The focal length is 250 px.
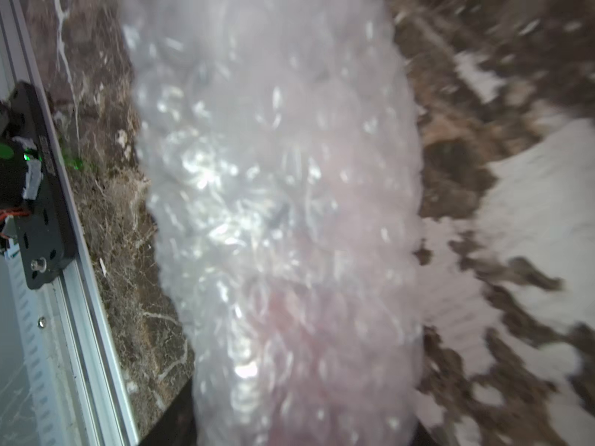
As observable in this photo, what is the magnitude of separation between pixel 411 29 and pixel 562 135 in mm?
72

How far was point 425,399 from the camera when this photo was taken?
4.23 inches

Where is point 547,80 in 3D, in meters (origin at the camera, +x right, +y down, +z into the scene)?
(0.094, -0.050, 0.099)

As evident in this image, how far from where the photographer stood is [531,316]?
0.10 m

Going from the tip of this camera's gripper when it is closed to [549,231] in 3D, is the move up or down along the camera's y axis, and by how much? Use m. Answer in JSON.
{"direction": "up", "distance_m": 0.048}

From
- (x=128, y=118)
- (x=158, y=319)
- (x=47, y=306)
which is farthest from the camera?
(x=47, y=306)

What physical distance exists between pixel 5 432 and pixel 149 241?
271 millimetres

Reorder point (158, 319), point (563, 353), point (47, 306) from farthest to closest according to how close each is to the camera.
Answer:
point (47, 306) → point (158, 319) → point (563, 353)

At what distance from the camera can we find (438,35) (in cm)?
11.3

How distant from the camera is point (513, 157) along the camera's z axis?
0.333 feet

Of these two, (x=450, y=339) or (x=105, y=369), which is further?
(x=105, y=369)

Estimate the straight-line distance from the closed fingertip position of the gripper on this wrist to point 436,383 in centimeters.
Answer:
6.4

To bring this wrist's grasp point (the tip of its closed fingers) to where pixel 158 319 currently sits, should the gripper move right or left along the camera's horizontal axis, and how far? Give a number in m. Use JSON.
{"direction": "left", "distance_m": 0.093}

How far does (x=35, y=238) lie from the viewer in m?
0.22

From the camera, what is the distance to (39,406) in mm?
216

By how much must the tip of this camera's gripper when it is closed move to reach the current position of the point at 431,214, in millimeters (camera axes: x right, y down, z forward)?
(62, -54, 16)

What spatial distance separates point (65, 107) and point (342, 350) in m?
0.32

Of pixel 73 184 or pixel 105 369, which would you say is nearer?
pixel 105 369

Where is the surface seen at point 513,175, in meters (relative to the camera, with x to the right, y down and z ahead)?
(0.083, -0.017, 0.101)

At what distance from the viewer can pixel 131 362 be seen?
7.00 inches

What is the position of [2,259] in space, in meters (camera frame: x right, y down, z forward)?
(-0.325, 0.037, 0.257)

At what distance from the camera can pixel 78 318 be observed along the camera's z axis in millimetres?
205

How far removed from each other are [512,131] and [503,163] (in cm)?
1.2

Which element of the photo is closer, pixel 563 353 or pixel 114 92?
pixel 563 353

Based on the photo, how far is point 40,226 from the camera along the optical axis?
0.22 m

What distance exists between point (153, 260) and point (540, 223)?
210 mm

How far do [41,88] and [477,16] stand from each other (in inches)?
14.93
